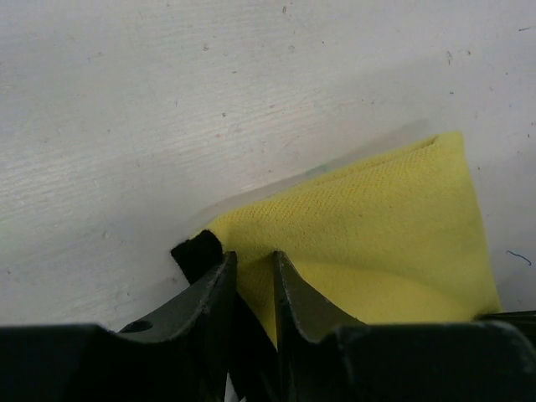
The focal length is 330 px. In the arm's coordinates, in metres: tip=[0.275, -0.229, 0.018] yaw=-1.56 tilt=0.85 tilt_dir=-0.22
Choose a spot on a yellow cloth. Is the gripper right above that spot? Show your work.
Yellow cloth: pixel (382, 232)
Spot straight below the gripper: (254, 256)
Offset right in the picture ≈ 0.063 m
Offset up in the picture ≈ 0.010 m
Picture right, in the arm's axes = (cos(yaw), sin(yaw)) = (cos(-1.56), sin(-1.56)) = (0.011, -1.000)
Picture up, in the arm's axes = (-sin(yaw), cos(yaw)) = (1.000, 0.011)
Move = offset right × picture right + offset up × picture up = 0.063 × (0.011, -1.000) + 0.010 × (1.000, 0.011) = (0.011, -0.063) m
Goal = tip + move = (0.275, -0.229) + (0.011, -0.063) = (0.286, -0.292) m
Length of the move = √(0.011² + (-0.063)²) = 0.064 m
Lined up (within 0.02 m)? 0.064 ≥ 0.02, so no
